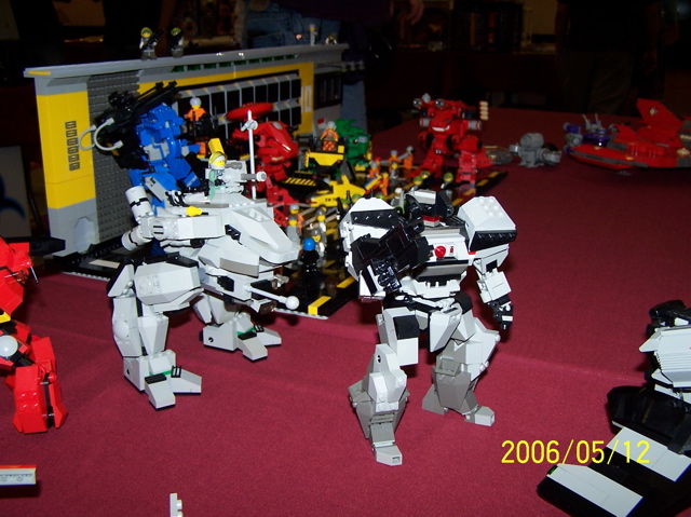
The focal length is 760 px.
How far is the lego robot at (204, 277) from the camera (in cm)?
62.6
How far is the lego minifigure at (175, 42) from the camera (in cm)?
103.3
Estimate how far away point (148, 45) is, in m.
0.970
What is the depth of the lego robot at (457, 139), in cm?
139.1
